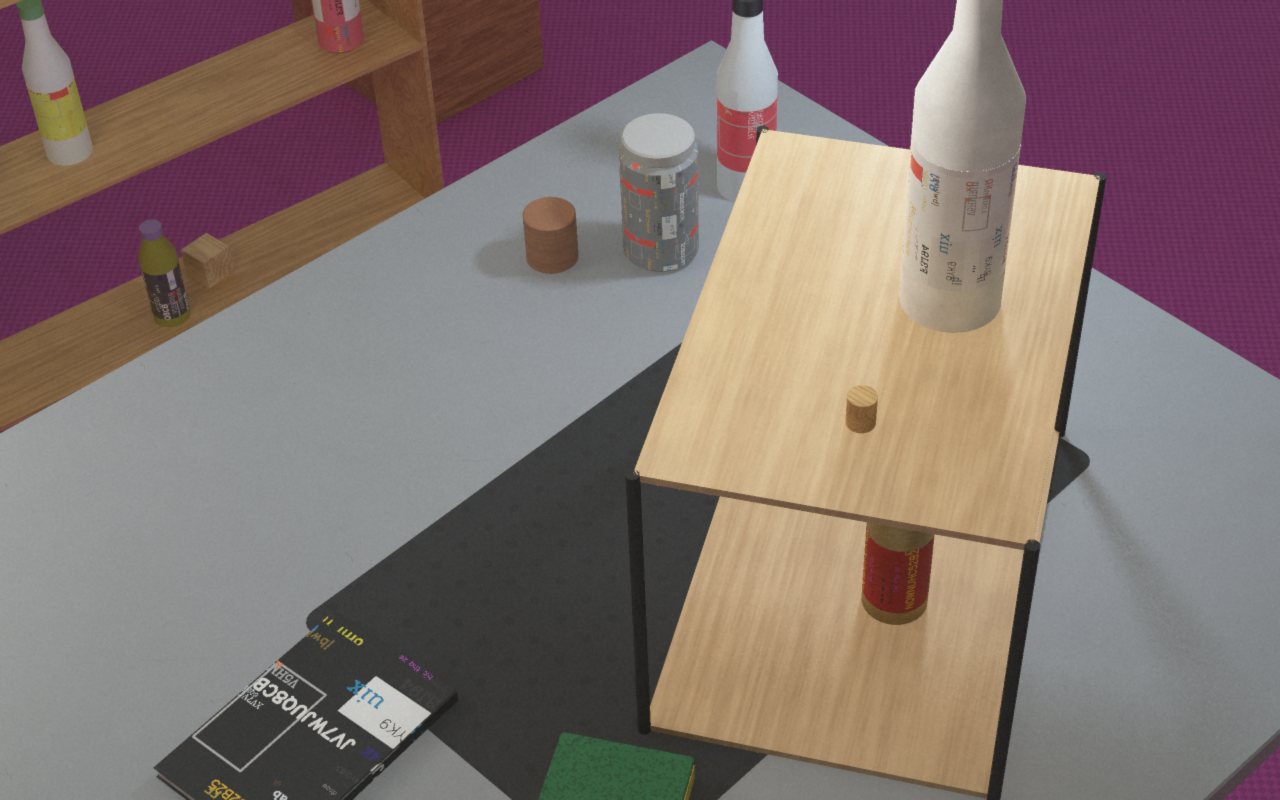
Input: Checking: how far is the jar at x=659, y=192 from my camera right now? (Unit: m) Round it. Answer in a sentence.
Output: The jar at x=659, y=192 lies at roughly 2.0 m from the camera.
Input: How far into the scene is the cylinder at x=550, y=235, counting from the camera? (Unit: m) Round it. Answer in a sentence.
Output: The cylinder at x=550, y=235 has a depth from the camera of 2.0 m.
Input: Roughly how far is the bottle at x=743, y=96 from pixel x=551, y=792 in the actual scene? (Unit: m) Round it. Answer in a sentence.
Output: Measured in 3D, the distance from the bottle at x=743, y=96 to pixel x=551, y=792 is 0.8 m.
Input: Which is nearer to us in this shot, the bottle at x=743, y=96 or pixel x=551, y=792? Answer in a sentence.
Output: The nearer to the camera, of the bottle at x=743, y=96 and pixel x=551, y=792, is pixel x=551, y=792.
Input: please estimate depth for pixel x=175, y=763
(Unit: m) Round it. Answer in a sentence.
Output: By my estimate, pixel x=175, y=763 is 1.6 m from the camera.
